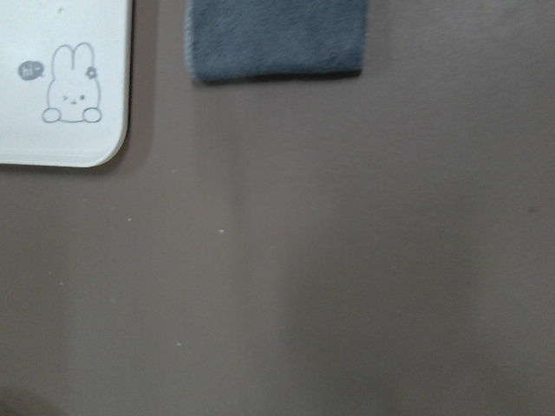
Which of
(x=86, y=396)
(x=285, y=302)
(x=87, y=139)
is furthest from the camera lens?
(x=86, y=396)

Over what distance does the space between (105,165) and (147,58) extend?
9.1cm

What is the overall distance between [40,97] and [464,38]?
0.325 m

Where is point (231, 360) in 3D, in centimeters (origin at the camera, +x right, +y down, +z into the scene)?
(-3.5, 11.5, 29.9)

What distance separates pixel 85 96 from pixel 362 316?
0.889 ft

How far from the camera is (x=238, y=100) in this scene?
28.8 centimetres

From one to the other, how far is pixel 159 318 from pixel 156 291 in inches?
0.84

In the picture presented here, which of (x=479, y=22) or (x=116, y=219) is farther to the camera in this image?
(x=116, y=219)

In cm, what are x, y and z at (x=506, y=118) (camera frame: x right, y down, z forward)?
(13.5, -5.2, 23.6)

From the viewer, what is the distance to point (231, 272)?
29.6cm

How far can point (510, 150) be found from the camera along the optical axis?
0.777ft

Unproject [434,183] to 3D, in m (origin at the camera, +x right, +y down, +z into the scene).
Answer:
(0.097, -0.015, 0.251)

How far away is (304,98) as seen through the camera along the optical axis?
0.896 ft

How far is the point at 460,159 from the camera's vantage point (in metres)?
0.245

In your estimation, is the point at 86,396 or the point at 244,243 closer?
the point at 244,243

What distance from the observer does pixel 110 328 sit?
331 millimetres

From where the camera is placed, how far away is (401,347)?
262 millimetres

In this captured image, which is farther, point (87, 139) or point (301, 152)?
point (87, 139)

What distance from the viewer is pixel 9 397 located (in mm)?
370

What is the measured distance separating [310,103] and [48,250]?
0.846 feet

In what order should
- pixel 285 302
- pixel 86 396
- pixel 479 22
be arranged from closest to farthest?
pixel 479 22 < pixel 285 302 < pixel 86 396

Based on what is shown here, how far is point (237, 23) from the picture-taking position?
283 millimetres

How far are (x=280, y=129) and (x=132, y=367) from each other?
22.6cm
